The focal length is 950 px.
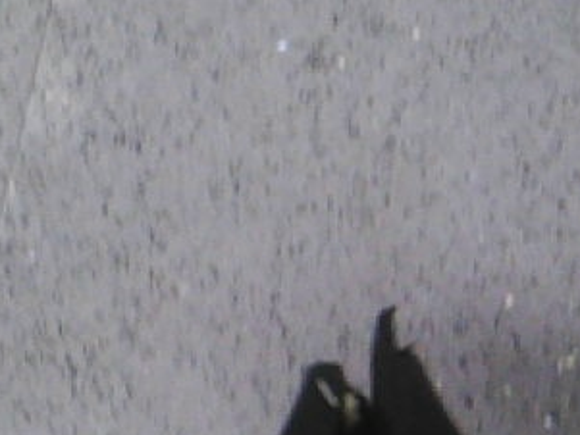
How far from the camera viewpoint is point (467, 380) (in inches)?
10.27

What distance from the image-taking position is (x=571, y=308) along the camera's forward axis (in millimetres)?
266

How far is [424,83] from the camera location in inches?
11.32

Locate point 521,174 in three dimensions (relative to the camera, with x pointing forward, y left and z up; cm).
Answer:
(27.8, -6.9, 1.3)

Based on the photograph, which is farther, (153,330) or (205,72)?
(205,72)

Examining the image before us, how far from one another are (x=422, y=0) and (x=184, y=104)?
0.269 ft

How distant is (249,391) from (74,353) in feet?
0.161

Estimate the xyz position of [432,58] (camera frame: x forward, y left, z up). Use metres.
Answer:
(0.290, -0.044, 0.049)

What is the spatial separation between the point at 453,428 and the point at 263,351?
0.565 feet

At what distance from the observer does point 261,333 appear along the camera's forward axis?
0.874 ft

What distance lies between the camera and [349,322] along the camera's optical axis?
0.266 meters

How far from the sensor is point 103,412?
261 mm

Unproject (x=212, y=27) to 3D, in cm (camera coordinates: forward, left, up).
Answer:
(29.5, 2.4, 5.9)

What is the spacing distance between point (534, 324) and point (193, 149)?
111 mm

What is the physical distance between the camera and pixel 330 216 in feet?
0.905

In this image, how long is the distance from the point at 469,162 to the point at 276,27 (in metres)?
0.073

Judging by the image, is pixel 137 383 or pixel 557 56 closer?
pixel 137 383

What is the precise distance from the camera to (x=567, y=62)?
28.8cm

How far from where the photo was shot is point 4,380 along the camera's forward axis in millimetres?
265

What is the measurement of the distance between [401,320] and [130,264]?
78 mm
